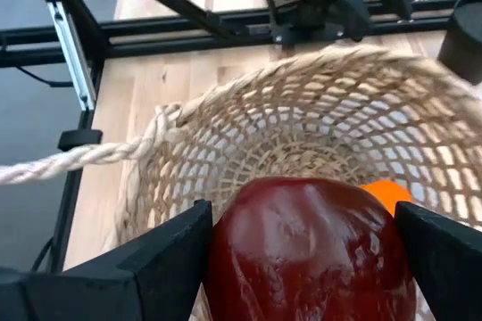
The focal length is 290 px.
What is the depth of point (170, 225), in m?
0.08
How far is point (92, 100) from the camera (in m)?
0.45
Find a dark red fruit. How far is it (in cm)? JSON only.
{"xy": [309, 245], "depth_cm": 8.5}
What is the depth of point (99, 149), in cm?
16.6
